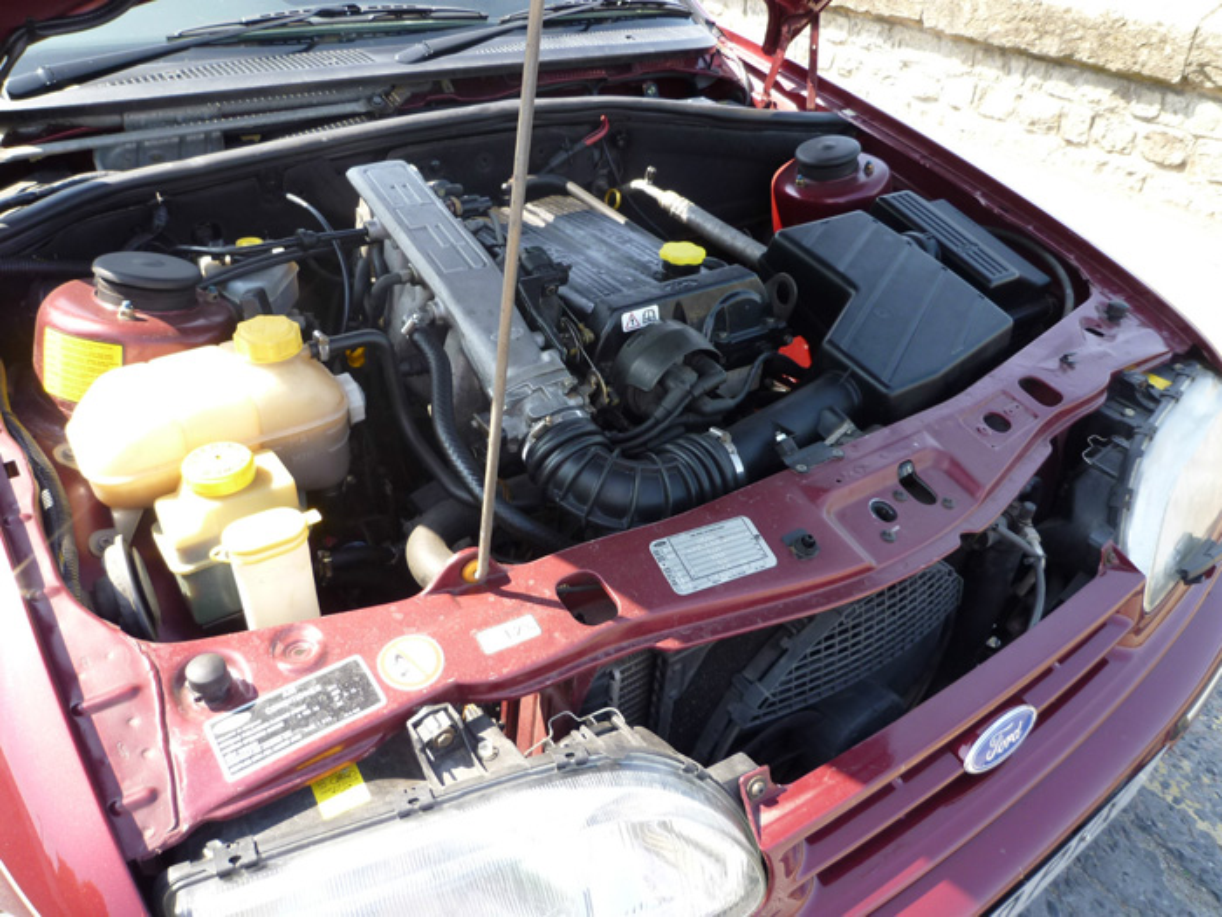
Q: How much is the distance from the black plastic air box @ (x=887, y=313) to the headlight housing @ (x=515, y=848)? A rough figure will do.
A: ~67 centimeters.
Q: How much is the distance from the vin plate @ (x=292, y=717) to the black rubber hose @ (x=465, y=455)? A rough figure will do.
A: ~30 centimeters.
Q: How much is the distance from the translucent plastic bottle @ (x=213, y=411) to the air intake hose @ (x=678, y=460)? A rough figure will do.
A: ~38 centimeters.
